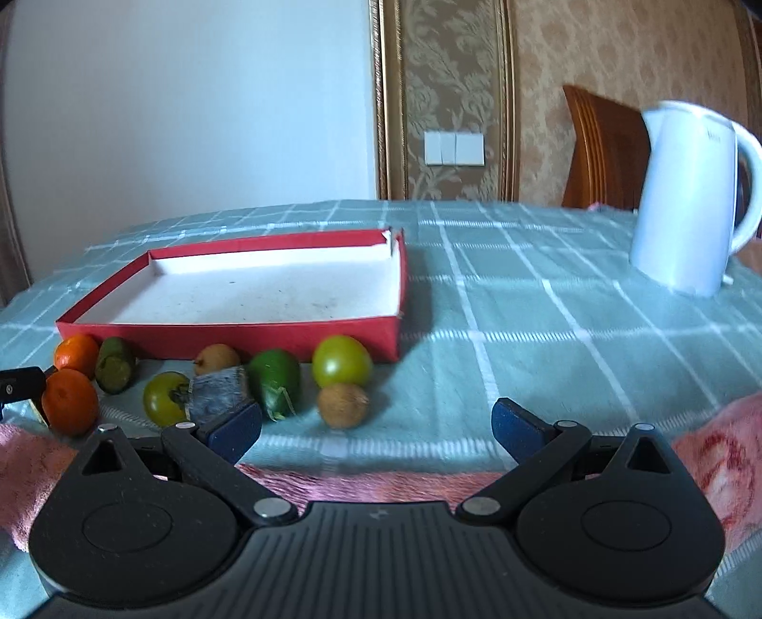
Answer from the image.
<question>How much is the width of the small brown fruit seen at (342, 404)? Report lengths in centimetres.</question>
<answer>2.5 cm</answer>
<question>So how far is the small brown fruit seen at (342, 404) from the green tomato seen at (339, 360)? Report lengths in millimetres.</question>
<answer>30 mm</answer>
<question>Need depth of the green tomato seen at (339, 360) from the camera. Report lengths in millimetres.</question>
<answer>193 mm</answer>
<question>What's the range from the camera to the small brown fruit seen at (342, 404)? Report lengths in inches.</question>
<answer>6.7 in</answer>
